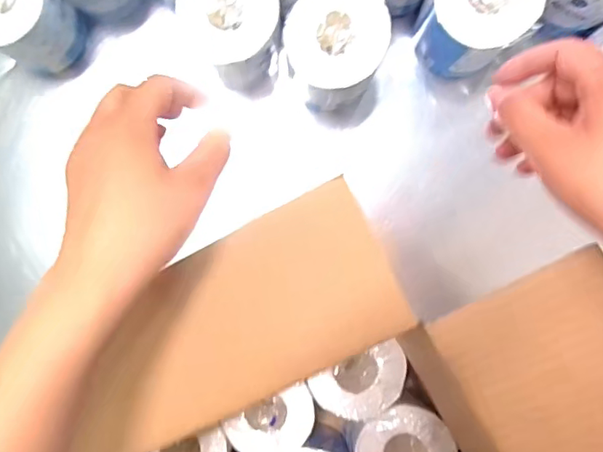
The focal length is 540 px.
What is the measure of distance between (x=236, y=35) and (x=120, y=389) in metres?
0.375

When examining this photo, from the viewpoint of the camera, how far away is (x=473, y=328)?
0.332 meters

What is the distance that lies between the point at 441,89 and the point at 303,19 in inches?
7.99

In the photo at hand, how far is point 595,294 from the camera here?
324 mm

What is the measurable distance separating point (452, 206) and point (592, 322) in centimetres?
39.0

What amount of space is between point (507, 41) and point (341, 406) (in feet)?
1.250

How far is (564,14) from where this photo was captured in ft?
1.993

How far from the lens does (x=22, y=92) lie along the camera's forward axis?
0.701 m

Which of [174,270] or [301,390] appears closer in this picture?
[174,270]

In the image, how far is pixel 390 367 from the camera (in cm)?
53.4

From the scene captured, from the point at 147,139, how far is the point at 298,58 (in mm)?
316

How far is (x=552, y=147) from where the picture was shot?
1.018 ft

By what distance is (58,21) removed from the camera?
1.941 feet

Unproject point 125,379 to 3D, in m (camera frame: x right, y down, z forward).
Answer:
(-0.110, 0.096, 0.322)

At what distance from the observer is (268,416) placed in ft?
1.808

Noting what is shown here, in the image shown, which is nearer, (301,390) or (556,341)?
(556,341)

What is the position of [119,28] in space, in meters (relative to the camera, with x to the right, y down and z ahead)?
(-0.224, -0.239, 0.671)

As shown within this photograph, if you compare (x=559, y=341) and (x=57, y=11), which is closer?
(x=559, y=341)

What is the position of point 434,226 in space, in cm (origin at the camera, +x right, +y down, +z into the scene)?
(16.5, 0.4, 71.6)

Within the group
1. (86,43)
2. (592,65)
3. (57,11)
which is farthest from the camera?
(86,43)

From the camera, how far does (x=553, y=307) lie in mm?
328

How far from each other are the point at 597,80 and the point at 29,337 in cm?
31.1

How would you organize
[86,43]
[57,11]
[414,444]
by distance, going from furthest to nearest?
[86,43] > [57,11] > [414,444]
